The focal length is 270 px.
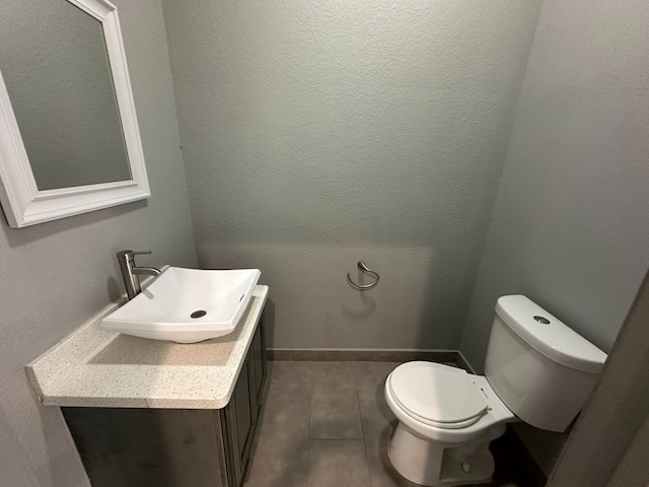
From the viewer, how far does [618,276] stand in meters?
0.88

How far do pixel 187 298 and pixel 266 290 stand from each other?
1.17 feet

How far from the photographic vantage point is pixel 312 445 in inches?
53.9

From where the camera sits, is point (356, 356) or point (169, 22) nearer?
point (169, 22)

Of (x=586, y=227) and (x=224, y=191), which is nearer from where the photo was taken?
(x=586, y=227)

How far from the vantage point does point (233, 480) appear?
3.06ft

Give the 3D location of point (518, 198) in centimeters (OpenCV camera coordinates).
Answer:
(97, -23, 134)

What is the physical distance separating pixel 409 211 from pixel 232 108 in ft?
3.60

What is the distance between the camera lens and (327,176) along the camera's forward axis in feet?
4.88

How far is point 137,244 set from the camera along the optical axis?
112cm

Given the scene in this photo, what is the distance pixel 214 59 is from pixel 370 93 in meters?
0.79

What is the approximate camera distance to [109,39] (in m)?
0.94

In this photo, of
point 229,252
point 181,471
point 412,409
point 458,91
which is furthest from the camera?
point 229,252

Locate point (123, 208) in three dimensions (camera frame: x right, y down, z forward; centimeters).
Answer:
(-77, -13, 103)

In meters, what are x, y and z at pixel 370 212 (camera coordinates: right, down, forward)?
(0.27, -0.18, 1.55)

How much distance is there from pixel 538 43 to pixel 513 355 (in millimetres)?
1406

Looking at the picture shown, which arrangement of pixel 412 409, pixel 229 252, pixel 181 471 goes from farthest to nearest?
pixel 229 252 → pixel 412 409 → pixel 181 471

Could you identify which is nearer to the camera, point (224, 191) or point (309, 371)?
point (224, 191)

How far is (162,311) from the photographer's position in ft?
3.41

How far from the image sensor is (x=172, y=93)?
4.44 feet

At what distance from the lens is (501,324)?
1156 mm

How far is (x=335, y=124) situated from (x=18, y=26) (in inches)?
43.2

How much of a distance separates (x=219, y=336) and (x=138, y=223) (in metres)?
0.61
